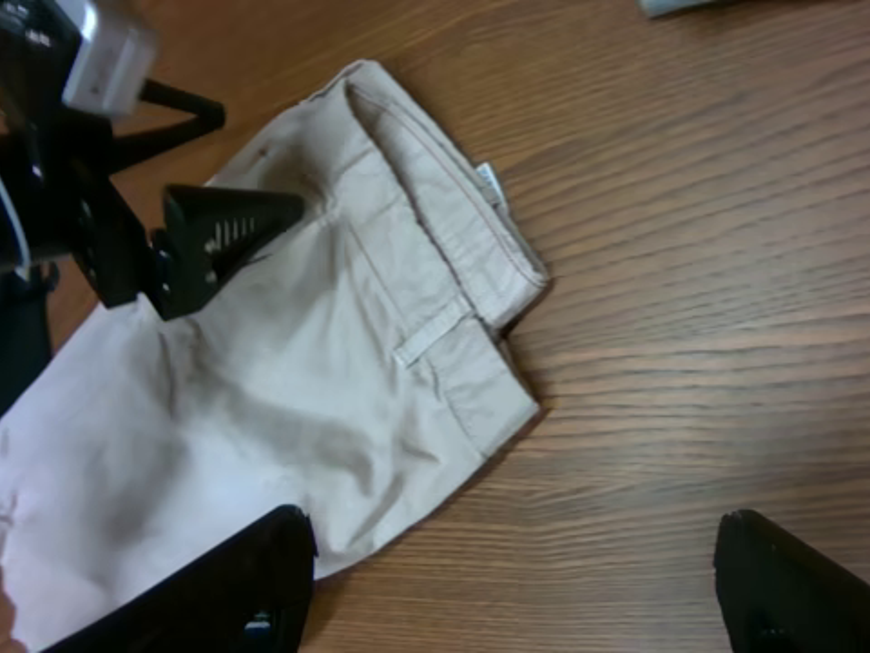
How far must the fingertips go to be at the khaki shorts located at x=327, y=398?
11.4 inches.
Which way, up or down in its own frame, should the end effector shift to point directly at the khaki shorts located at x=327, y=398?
Down.
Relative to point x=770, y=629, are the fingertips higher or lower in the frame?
Higher.
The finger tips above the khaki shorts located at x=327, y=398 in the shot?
No.
